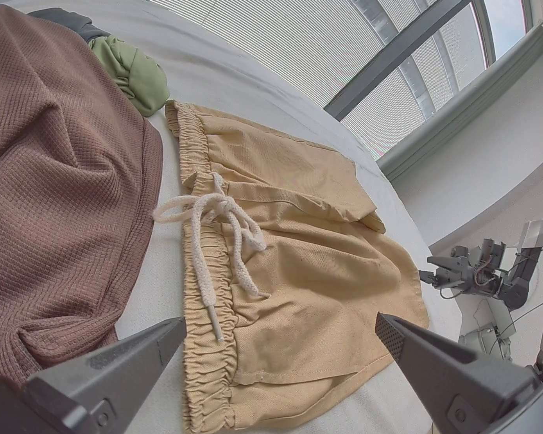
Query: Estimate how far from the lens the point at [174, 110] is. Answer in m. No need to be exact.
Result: approx. 0.22 m
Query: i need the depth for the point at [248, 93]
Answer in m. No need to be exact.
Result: approx. 0.42 m
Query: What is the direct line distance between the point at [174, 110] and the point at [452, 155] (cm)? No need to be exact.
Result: approx. 223 cm
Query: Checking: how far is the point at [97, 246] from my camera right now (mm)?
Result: approx. 95 mm
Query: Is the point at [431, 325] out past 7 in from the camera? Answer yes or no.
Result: yes
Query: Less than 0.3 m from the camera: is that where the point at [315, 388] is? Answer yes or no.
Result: yes
